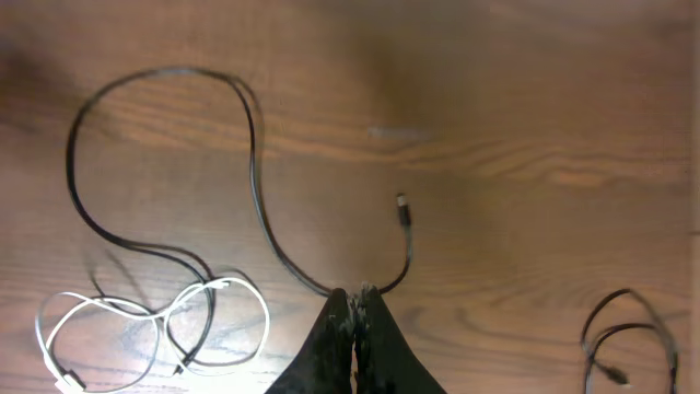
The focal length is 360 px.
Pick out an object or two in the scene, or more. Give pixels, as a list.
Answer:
- white cable (154,322)
- black cable (254,177)

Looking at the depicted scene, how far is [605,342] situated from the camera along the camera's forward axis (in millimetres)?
519

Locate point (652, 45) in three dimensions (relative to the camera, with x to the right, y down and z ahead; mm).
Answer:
(484, -237, 556)

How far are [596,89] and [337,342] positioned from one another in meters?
0.63

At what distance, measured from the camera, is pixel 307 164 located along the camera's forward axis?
0.44m

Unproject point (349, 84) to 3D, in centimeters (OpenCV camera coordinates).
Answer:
(0.4, -14.2, 45.7)

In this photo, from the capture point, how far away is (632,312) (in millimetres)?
531

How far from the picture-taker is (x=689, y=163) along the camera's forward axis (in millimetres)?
562

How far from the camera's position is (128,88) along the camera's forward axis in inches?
15.90

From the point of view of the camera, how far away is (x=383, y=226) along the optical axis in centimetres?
45.8

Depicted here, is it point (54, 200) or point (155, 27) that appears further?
point (155, 27)

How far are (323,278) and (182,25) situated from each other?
348 millimetres

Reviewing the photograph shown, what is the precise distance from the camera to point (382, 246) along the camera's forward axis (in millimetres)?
458

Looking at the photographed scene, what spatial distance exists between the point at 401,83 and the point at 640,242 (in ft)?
1.45

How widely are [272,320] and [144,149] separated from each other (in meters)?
0.25

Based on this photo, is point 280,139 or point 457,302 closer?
point 280,139

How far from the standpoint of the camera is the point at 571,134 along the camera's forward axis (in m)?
0.52
